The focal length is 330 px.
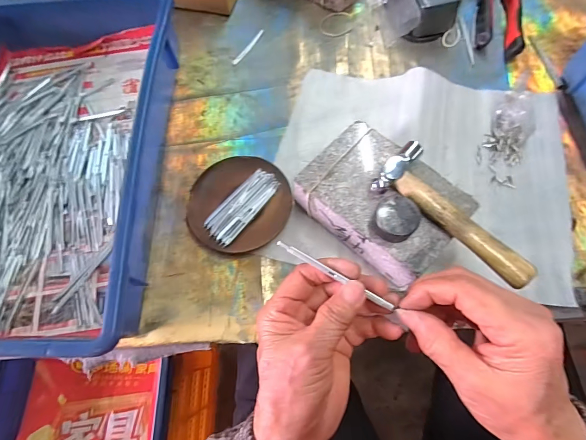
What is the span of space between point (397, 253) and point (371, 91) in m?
0.23

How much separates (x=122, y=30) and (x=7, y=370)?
0.56 metres

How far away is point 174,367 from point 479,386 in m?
0.53

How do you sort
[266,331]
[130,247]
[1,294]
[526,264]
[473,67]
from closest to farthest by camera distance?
[266,331], [526,264], [130,247], [1,294], [473,67]

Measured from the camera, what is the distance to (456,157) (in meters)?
0.39

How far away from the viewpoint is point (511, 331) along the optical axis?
17.2 centimetres

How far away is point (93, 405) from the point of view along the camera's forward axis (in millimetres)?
561

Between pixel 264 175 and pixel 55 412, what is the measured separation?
568 millimetres

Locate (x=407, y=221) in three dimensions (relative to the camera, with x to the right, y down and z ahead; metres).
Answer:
(0.098, 0.001, 0.279)

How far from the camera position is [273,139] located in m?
0.41

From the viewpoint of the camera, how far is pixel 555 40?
1.453 ft

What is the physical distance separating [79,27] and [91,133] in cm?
15.4

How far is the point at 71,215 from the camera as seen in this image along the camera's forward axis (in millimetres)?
375

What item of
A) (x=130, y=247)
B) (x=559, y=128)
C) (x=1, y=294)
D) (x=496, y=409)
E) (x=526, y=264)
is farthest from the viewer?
(x=559, y=128)

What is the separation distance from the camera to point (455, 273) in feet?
0.67

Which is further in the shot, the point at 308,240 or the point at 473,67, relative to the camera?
the point at 473,67

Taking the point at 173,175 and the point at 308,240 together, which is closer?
the point at 308,240

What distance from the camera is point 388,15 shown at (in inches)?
18.14

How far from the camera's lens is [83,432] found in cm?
54.4

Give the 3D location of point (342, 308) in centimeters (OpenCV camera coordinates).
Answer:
(3.3, 5.8, 21.3)

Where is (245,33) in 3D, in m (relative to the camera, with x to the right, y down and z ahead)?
(-0.069, -0.273, 0.476)

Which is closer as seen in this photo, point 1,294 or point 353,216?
point 353,216

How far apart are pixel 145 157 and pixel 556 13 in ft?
1.99
